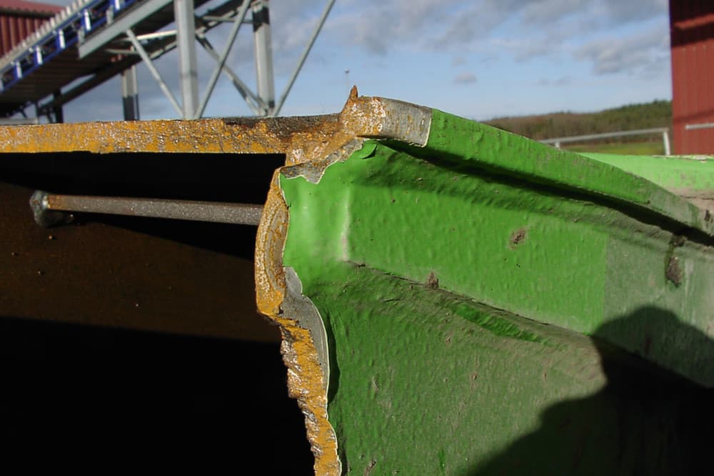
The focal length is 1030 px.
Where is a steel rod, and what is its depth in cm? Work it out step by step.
Location: (141, 208)
Edge pixels: (30, 204), (261, 212)
Span in the image = √((261 - 30)² + (212 - 204)²) = 231 px
Physical span ≈ 24.0 cm
Depth = focal length · physical span / span in the image = 1030 · 24.0 / 231 = 107.0 cm
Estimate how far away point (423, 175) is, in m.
0.932
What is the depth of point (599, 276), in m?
1.019
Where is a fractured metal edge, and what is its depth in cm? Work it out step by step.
Location: (293, 332)
Edge pixels: (274, 174), (328, 474)
Span in the image = √((328 - 274)² + (474 - 174)²) = 305 px
Physical span ≈ 27.0 cm
Depth = focal length · physical span / span in the image = 1030 · 27.0 / 305 = 91.2 cm
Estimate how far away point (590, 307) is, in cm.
101.4
